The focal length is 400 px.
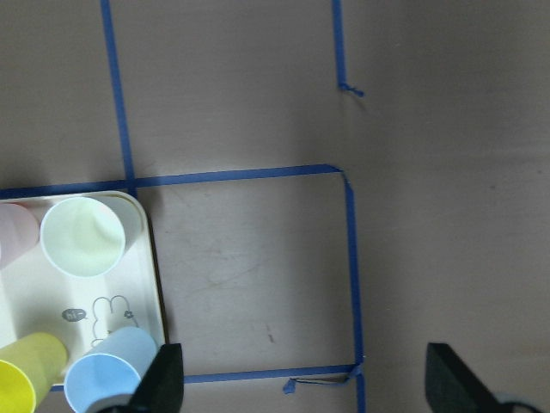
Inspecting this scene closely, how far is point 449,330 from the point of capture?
0.468m

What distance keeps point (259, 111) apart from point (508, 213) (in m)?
0.299

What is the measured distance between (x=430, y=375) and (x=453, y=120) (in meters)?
0.355

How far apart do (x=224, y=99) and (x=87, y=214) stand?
0.656 feet

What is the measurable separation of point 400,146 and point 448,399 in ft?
1.124

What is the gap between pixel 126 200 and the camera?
1.413 feet

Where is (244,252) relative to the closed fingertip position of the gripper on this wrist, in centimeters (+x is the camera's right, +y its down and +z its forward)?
(-5.0, -0.7, 29.3)

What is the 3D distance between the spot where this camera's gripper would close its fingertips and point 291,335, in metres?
0.321

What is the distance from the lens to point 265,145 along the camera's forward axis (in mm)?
434

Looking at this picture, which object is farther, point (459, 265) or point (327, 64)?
point (459, 265)

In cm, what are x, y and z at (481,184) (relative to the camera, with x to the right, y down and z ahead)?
(22.7, -2.6, 44.2)

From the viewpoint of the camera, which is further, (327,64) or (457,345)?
(457,345)

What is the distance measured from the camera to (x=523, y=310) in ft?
1.523

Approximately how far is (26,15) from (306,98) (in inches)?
11.99

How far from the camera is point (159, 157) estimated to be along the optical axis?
0.437 m

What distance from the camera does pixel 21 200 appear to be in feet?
1.418

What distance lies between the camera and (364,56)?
420 millimetres

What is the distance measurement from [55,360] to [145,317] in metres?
0.103

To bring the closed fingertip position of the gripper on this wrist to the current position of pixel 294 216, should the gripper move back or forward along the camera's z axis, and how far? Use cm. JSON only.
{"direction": "forward", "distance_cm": 28.6}

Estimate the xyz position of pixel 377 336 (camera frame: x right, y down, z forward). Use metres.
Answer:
(0.118, 0.151, 0.469)

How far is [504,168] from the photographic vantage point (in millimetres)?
439

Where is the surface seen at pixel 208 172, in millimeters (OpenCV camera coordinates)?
(-76, -39, 439)

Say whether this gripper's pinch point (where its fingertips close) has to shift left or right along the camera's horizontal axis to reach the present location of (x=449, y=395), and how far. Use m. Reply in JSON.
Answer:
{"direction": "right", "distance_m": 0.042}

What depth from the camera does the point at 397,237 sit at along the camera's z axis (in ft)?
1.478
